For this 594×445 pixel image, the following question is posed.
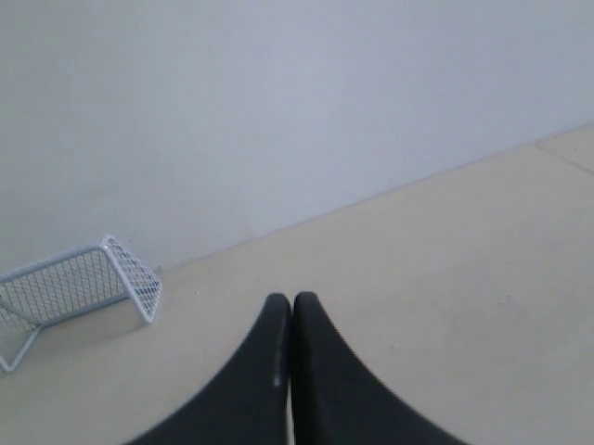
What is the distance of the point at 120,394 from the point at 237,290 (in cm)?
17.6

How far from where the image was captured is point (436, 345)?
0.407 metres

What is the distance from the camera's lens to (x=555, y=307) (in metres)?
0.401

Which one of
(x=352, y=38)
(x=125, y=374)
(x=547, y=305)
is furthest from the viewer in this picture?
(x=352, y=38)

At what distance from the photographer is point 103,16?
1.760ft

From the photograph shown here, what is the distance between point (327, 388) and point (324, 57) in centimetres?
55.9

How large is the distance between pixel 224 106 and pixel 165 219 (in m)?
0.191

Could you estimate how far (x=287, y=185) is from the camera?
666mm

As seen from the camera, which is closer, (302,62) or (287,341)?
(287,341)

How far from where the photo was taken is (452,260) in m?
0.504

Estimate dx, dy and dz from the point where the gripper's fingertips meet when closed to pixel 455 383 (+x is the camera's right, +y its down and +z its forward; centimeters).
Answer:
(12.7, 11.0, 24.6)

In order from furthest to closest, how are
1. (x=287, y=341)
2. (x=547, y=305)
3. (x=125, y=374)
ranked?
(x=125, y=374) > (x=547, y=305) > (x=287, y=341)

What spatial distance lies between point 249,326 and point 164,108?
29.8cm

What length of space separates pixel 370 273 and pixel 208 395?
47.3cm

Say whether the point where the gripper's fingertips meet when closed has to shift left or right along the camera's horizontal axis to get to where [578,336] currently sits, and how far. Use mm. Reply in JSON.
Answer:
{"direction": "right", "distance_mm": 225}

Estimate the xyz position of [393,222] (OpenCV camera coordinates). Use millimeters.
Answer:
(132, 25, 615)

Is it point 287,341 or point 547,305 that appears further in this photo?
point 547,305

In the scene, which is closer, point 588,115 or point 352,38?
point 352,38

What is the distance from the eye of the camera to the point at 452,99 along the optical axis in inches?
25.04

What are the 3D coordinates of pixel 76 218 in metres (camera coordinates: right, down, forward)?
(-0.311, 0.020, 0.653)

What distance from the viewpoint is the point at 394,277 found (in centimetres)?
51.1

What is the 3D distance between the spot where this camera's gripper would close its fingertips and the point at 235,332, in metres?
0.420

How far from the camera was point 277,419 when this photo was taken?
6.5cm

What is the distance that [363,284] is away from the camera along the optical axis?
1.698ft

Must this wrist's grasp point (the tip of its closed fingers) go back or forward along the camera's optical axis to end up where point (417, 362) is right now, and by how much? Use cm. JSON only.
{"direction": "forward", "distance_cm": 27.6}

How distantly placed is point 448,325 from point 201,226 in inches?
15.34

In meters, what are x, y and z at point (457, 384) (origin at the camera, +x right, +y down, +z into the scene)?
(0.128, 0.143, 0.365)
